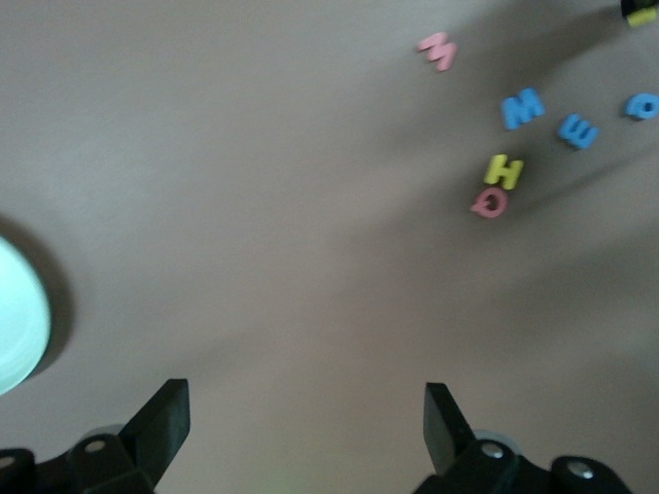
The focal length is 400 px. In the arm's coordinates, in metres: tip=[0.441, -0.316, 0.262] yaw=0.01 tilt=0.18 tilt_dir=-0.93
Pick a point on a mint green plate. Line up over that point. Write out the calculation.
Mint green plate: at (24, 301)
Spot straight below the gripper: (296, 253)
Gap right in the picture ≈ -0.274 m
Gap up in the picture ≈ -0.037 m
Picture right, in the arm's axes = (cos(yaw), sin(yaw)) = (cos(0.01), sin(0.01)) = (1.000, 0.010)
Picture up, in the arm's axes = (-sin(yaw), cos(yaw)) = (-0.010, 1.000)
Move = gap right · picture right + gap up · picture up = -0.274 · (1.000, 0.010) + (-0.037) · (-0.010, 1.000) = (-0.274, -0.040) m
Target = tip + move = (0.441, -0.316) + (-0.274, -0.040) = (0.167, -0.356) m
Distance to move = √((-0.274)² + (-0.040)²) = 0.277 m
Already lined up (within 0.02 m)? 0.277 ≥ 0.02, so no
